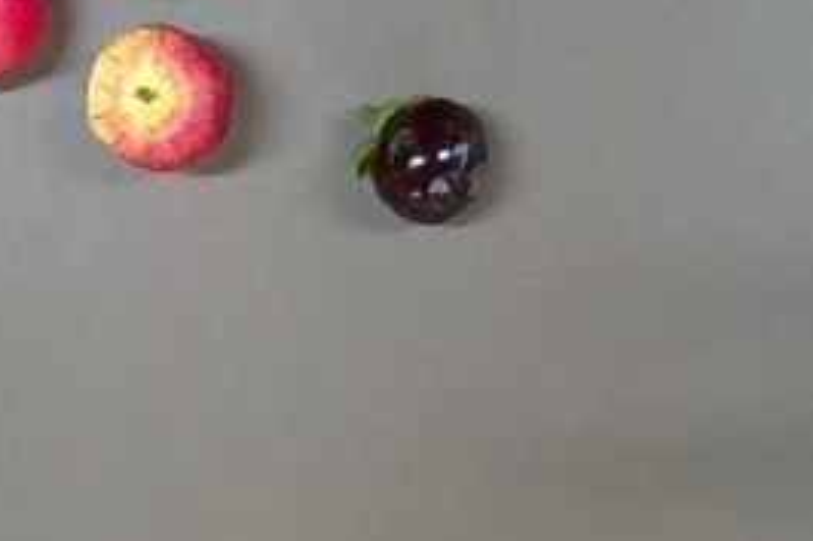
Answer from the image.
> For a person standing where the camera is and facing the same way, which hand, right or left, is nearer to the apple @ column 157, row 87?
left
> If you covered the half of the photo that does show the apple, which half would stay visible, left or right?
right
